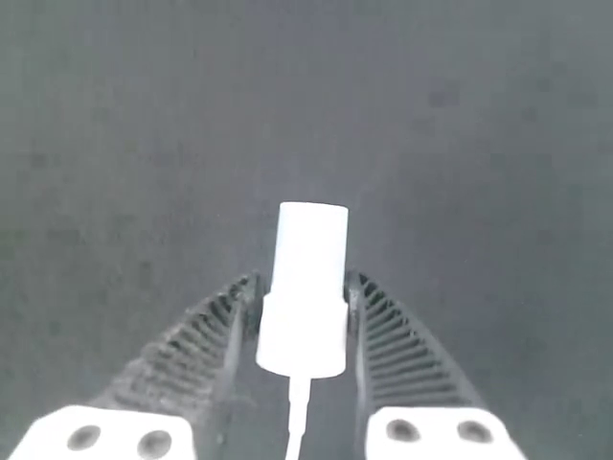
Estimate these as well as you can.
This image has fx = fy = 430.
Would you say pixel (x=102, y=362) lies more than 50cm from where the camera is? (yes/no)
No.
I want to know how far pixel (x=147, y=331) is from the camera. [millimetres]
I'd say 236mm.
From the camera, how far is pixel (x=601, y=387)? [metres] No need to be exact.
It's about 0.26m away.
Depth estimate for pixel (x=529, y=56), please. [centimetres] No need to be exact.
27cm from the camera.
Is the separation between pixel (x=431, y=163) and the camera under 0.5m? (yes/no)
Yes.
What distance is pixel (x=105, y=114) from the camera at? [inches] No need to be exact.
Roughly 10in from the viewpoint.
